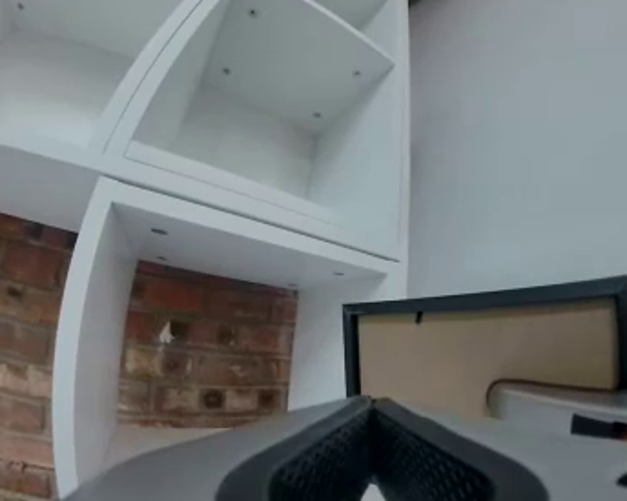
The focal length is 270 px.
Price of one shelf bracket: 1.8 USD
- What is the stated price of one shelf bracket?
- 1.8 USD.
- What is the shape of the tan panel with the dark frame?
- Rectangular.
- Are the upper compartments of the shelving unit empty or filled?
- The visible upper compartments are empty.
- distance from the white shelf at pixel [257, 104] to the spot at pixel [316, 179]? A rough figure will do.
- approximately 0.19m
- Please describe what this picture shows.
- The picture shows a tilted, upward view of empty white shelving in front of a red brick wall, with a dark-framed tan panel beside it and the gripper's dark fingers at the bottom edge.
